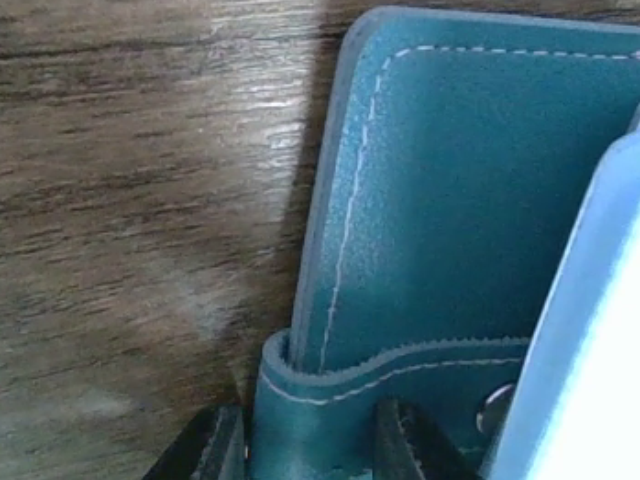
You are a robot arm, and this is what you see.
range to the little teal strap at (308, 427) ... 0.09 m
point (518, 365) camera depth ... 0.10 m
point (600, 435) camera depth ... 0.09 m
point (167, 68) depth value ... 0.07 m
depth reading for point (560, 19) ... 0.08 m
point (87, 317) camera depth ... 0.08 m
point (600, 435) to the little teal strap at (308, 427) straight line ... 0.04 m
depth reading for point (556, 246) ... 0.09 m
